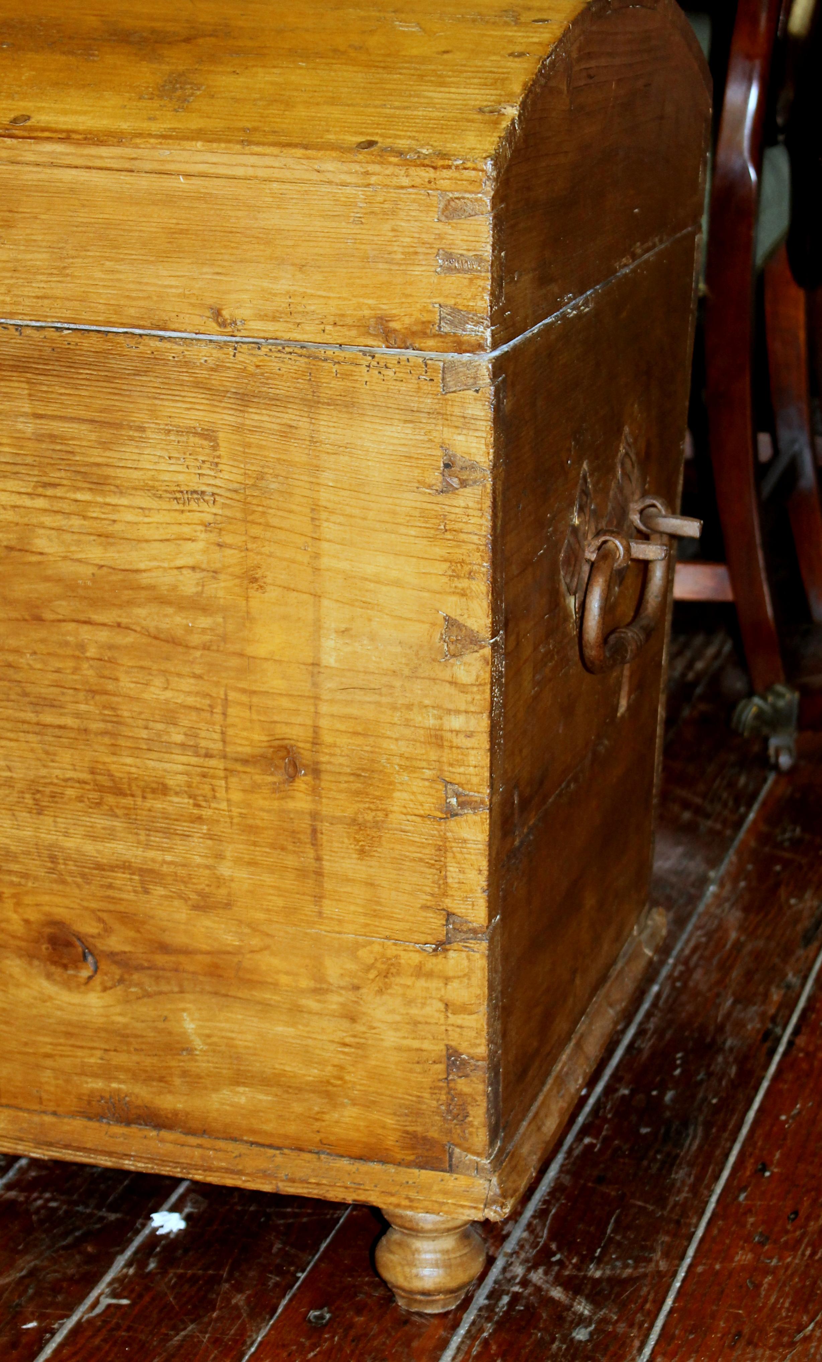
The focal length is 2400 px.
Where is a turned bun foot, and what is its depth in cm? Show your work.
Pixel: (429, 1259)
Opposite edges: (377, 1245), (479, 1272)
Apparent size = √((479 − 377)² + (1272 − 1245)²) = 106 px
True size ≈ 6.0 cm
Depth = focal length × true size ÷ apparent size = 2400 × 6.0 ÷ 106 = 135.8 cm
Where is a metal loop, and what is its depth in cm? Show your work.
Pixel: (598, 602)
Opposite edges: (606, 670), (648, 499)
Apparent size = √((648 − 606)² + (670 − 499)²) = 176 px
True size ≈ 10.0 cm
Depth = focal length × true size ÷ apparent size = 2400 × 10.0 ÷ 176 = 136.4 cm
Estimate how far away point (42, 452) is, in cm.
125.5
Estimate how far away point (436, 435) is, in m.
1.189
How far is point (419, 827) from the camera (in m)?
1.264
